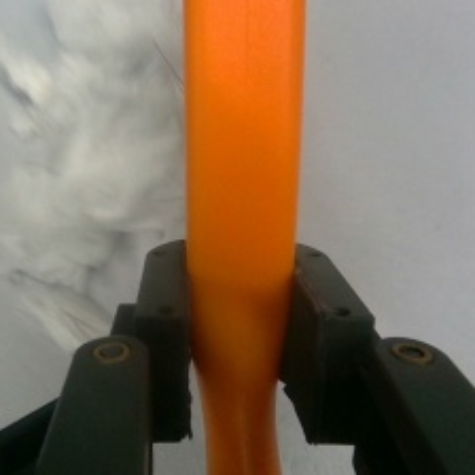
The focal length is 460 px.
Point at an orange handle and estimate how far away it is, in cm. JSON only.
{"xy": [244, 32], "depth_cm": 7.8}
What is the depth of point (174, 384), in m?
0.078
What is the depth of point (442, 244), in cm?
17.2
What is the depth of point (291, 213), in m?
0.087
